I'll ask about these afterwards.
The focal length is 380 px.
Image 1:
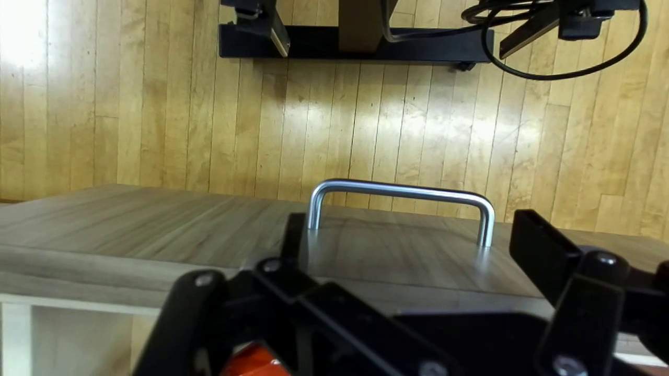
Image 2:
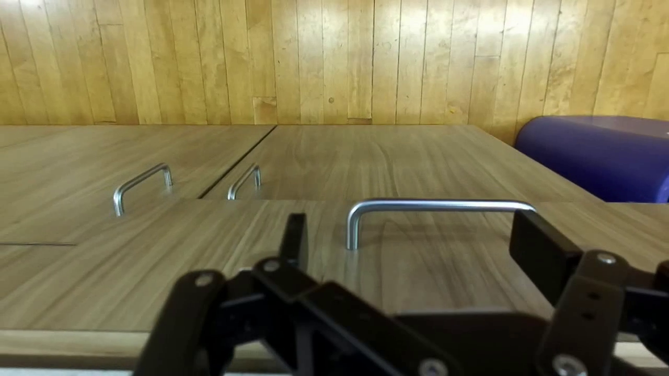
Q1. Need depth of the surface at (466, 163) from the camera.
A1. 57 centimeters

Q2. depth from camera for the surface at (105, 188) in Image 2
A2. 45 centimeters

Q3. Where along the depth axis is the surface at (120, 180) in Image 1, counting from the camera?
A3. 96 centimeters

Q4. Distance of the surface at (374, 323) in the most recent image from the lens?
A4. 8 centimeters

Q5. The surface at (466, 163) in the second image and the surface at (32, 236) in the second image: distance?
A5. 52 centimeters

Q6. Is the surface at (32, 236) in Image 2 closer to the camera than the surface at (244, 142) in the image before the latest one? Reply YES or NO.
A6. YES

